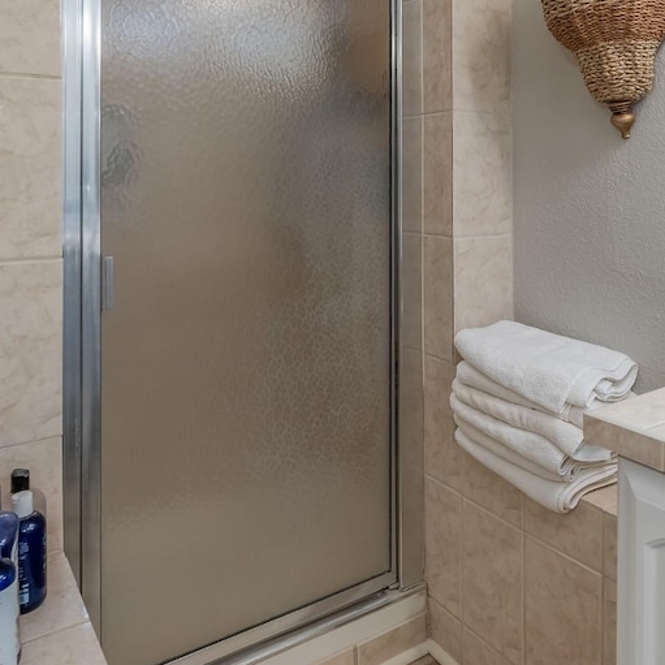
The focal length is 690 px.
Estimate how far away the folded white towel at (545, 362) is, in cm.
139.8
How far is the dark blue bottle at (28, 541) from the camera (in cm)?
112.0
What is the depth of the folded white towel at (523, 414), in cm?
135.4
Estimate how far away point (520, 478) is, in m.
1.359
